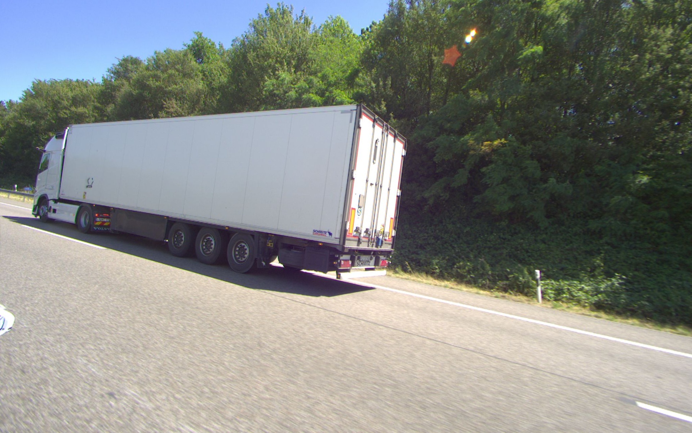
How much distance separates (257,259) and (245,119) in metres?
3.44

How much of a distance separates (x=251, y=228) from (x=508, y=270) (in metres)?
9.44

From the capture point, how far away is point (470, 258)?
49.1 ft

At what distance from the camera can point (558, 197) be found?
1531 cm

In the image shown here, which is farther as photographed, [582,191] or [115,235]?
[582,191]

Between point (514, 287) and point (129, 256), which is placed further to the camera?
point (514, 287)

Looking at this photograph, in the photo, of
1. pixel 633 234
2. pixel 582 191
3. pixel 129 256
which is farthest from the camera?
pixel 582 191

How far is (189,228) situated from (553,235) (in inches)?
555

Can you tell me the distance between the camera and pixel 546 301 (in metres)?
11.9

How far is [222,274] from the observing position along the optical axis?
8.64 metres

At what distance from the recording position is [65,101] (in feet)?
138

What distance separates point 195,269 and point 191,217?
177 centimetres

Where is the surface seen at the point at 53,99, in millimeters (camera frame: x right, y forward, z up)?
(-35595, 43042, 14795)

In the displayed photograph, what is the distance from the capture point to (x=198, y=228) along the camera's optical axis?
9903 mm

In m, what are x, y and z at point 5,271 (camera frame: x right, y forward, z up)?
(-5.92, 6.16, -0.75)

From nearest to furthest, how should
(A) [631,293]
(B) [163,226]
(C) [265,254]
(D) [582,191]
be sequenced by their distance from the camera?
(C) [265,254] < (B) [163,226] < (A) [631,293] < (D) [582,191]

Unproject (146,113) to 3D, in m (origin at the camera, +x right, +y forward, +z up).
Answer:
(-18.94, 33.45, 10.23)

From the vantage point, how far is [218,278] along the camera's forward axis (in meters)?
7.96

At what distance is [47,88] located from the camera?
144 ft

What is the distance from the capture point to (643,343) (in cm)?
719

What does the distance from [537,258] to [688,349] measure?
23.5 feet

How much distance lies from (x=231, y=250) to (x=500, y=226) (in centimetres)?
1136

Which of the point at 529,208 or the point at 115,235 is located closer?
the point at 115,235
